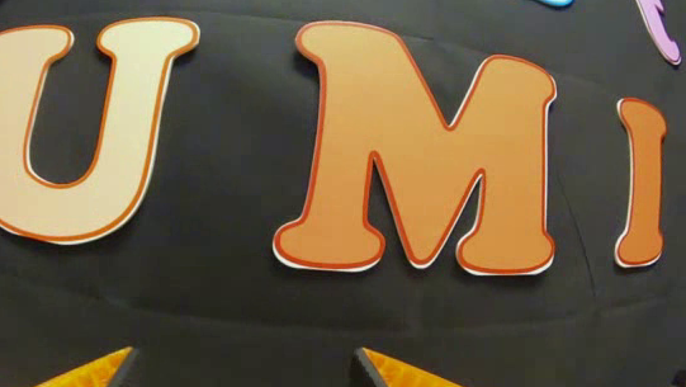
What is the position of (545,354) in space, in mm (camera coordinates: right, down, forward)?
(321, 268, 511)

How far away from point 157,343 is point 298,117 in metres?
0.334

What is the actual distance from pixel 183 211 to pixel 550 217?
1.571 ft

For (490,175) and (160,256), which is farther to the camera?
(490,175)

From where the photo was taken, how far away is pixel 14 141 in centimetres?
37.2

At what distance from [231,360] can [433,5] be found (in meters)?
0.606

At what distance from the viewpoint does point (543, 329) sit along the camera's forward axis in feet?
1.672

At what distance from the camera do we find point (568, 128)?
55.3 cm

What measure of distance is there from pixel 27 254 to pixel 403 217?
0.443 meters

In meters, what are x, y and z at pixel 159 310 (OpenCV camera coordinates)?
(-0.193, 0.149, 0.393)

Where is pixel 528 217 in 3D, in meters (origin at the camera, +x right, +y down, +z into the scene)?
(0.247, 0.038, 0.496)

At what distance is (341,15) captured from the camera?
502mm

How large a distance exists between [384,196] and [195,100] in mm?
249

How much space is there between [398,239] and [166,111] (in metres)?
0.314

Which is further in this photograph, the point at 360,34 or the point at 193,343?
the point at 360,34

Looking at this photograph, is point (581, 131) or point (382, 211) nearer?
point (382, 211)

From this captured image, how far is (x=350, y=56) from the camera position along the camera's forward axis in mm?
478

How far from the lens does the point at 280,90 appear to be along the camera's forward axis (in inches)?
17.98

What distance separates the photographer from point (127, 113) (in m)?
0.412

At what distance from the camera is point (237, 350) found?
408mm

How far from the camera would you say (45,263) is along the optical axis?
36.6 cm
